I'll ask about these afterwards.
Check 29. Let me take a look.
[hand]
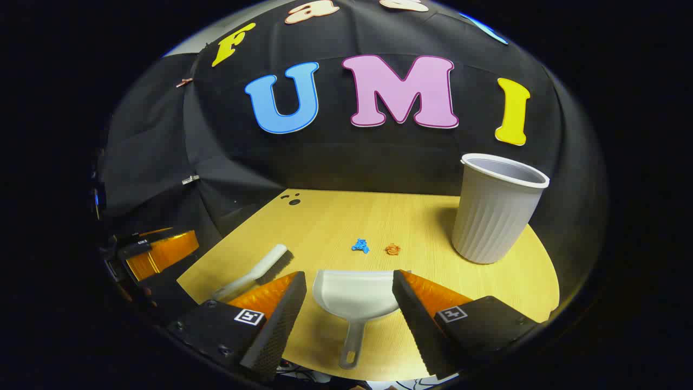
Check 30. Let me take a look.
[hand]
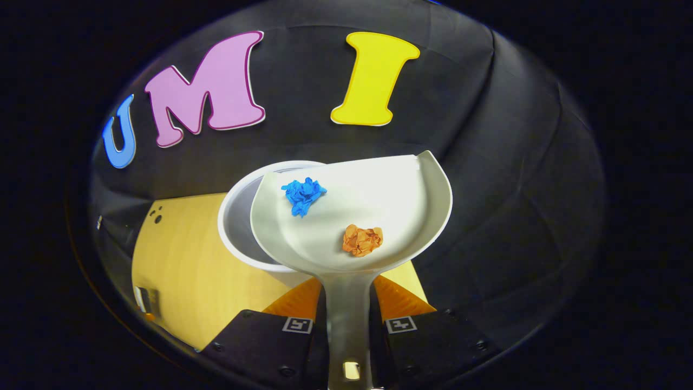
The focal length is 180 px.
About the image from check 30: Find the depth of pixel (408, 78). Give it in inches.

7.5 inches

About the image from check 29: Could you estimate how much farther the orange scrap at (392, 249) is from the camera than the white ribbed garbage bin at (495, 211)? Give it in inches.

6.7 inches

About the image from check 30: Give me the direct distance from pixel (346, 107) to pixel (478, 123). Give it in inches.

11.0 inches

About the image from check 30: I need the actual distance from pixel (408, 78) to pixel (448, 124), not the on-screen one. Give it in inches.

5.8 inches

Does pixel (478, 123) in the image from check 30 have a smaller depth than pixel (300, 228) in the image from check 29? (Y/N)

Y

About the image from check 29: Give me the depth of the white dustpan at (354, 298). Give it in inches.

11.9 inches

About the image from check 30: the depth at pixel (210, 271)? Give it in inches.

9.2 inches

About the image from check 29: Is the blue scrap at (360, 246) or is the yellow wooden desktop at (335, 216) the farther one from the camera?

the yellow wooden desktop

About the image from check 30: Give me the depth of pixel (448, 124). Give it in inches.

11.0 inches

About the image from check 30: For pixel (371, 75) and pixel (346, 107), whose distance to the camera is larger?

pixel (346, 107)

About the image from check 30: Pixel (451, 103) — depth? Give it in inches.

9.2 inches

